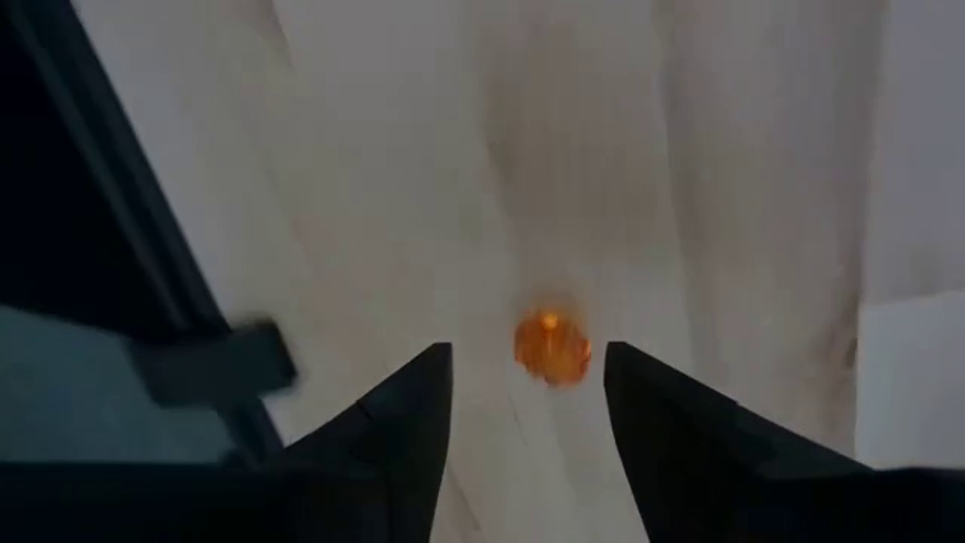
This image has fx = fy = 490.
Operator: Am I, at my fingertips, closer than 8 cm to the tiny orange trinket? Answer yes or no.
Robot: Yes
